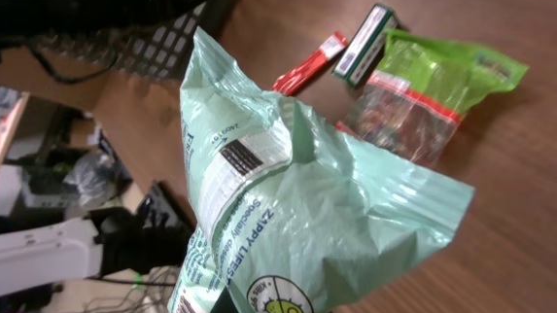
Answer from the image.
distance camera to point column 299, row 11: 479 millimeters
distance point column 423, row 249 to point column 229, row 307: 46 millimeters
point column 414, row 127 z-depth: 318 millimeters
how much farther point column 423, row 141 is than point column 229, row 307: 242 millimeters
